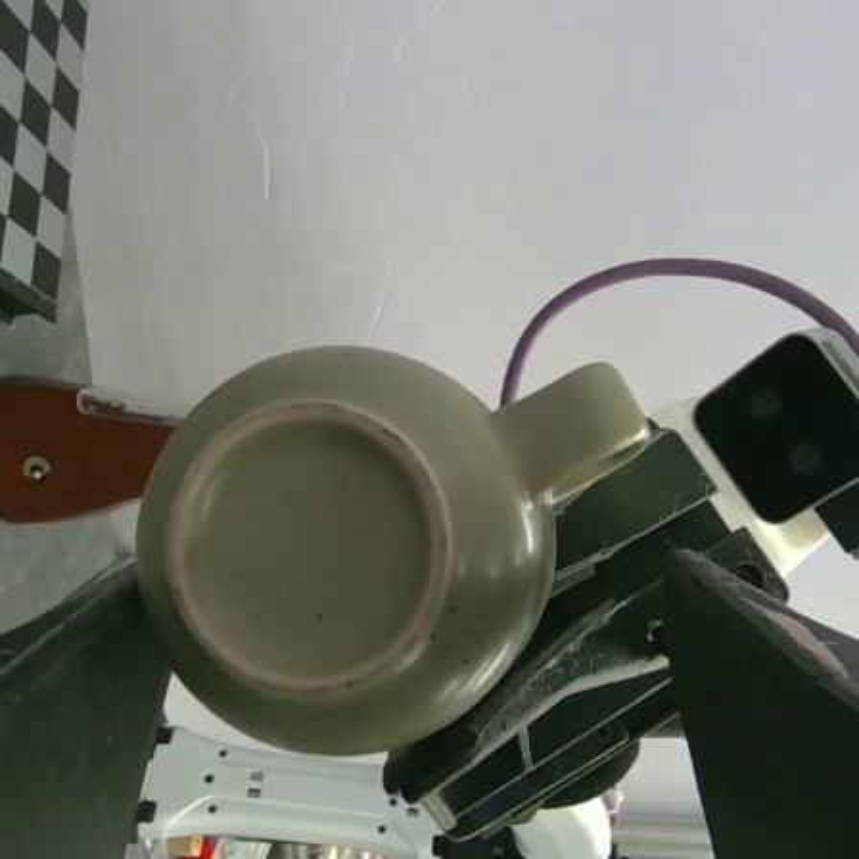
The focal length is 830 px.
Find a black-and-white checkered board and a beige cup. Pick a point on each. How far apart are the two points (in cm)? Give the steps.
Black-and-white checkered board: pixel (4, 158), depth: about 55.6 cm
Beige cup: pixel (349, 512), depth: about 11.3 cm
Offset in the image plane: about 34.8 cm
Depth offset = 55.6 - 11.3 = 44.3 cm
Straight-line distance = sqrt(offset in the image plane^2 + depth offset^2) = sqrt(34.8^2 + 44.3^2) = 56.3 cm
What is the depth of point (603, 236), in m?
0.72
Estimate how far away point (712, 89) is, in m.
0.69
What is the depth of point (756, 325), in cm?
72.5
